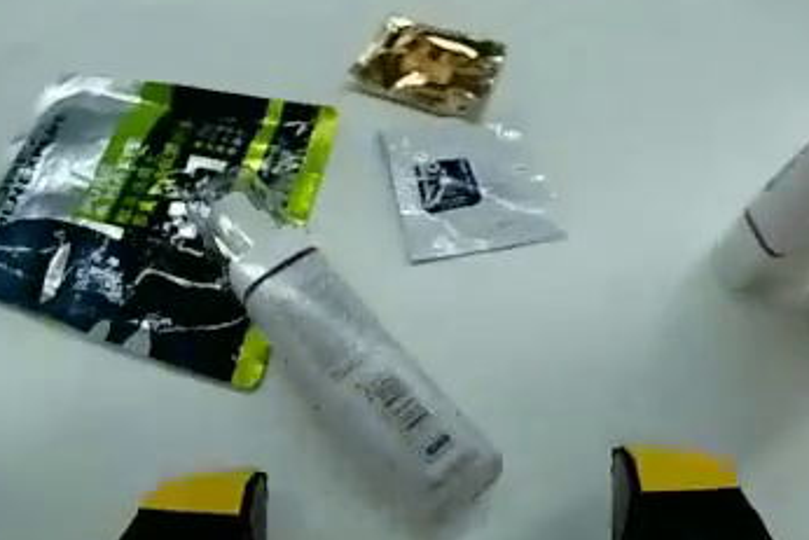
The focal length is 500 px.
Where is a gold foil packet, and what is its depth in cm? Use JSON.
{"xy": [443, 71], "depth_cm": 22.8}
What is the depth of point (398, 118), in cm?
21.0
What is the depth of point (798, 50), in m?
0.332
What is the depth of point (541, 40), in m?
0.256
